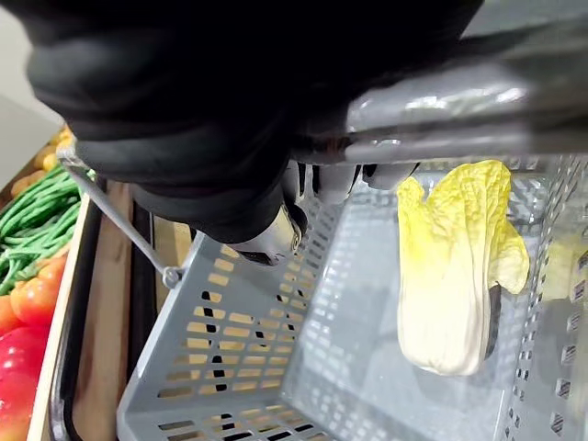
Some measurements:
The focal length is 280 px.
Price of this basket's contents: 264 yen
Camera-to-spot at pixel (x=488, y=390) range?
24.6 centimeters

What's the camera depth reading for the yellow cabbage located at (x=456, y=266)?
23.7 centimeters

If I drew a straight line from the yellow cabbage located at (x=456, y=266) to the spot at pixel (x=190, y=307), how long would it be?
23.4 centimeters

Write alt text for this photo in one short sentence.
A robot gripper reaches over a shopping basket holding a single pale cabbage, with produce displayed alongside.

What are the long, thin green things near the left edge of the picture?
Long green beans

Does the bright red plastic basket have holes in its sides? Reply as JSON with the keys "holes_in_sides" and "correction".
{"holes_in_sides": true, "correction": "The basket is grey, not red."}

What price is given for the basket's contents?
The price given is 264 yen.

